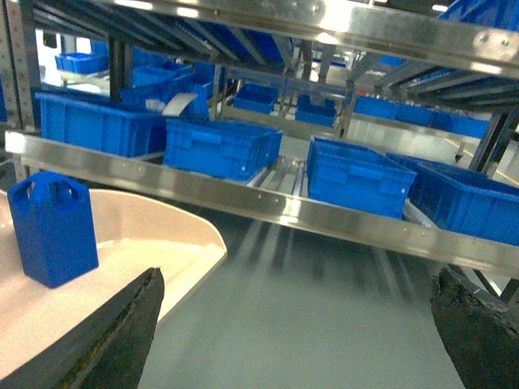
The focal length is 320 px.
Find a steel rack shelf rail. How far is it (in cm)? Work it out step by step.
Location: (268, 207)
Opposite edges: (259, 219), (265, 190)
Apparent size = √((265 - 259)² + (219 - 190)²) = 30 px
Actual size ≈ 9.3 cm
Distance = focal length · actual size / apparent size = 320 · 9.3 / 30 = 99.2 cm
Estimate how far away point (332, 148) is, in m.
1.399
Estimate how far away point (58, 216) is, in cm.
25.1
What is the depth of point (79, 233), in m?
0.269
